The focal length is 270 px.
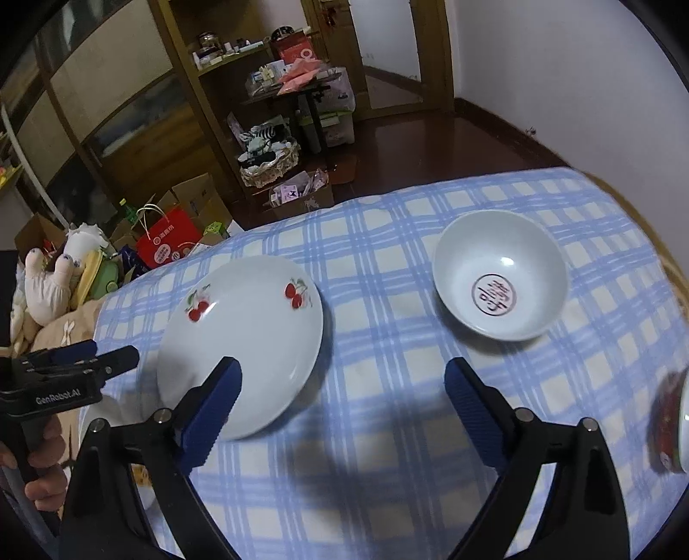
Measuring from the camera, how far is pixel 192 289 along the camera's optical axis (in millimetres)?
273

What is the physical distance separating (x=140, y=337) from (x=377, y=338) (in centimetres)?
31.3

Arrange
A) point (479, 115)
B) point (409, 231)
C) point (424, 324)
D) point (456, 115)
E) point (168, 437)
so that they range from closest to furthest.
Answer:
1. point (168, 437)
2. point (424, 324)
3. point (409, 231)
4. point (479, 115)
5. point (456, 115)

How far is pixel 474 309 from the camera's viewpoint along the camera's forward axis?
0.204 m

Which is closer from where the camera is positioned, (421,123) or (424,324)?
(424,324)

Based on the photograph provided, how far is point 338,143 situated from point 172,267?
126.7cm

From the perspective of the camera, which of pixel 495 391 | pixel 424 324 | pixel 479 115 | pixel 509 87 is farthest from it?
pixel 479 115

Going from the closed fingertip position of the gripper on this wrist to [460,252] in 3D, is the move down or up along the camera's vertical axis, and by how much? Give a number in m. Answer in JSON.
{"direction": "up", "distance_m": 0.064}

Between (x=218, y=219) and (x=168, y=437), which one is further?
(x=218, y=219)

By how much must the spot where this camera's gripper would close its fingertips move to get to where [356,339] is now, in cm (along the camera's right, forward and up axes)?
(0.9, 8.5, -0.7)

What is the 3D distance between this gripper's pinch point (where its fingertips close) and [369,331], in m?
0.087

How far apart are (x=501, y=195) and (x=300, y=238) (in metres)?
0.248

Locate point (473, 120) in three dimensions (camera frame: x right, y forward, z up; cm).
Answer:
(91.8, 144.6, 116.5)

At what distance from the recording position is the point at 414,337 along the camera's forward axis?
202 millimetres

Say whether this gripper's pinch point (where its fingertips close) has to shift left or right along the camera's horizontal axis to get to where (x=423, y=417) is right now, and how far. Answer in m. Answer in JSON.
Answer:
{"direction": "right", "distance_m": 0.055}

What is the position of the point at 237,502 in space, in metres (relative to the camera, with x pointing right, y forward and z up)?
(-0.087, 0.150, -0.177)

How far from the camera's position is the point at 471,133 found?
1.339 m

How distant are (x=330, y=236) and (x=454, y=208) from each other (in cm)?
14.4

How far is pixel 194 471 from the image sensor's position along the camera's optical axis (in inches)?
6.68

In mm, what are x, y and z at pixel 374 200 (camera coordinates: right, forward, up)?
(38, 317, 105)

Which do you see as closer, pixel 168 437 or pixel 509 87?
pixel 168 437

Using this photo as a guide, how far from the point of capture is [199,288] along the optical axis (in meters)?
0.276

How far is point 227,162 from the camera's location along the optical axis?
105.6 centimetres

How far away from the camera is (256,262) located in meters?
0.277

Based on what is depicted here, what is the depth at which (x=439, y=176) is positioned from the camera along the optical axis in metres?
1.098

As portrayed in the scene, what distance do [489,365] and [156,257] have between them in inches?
39.24

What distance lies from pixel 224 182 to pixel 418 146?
41.09 inches
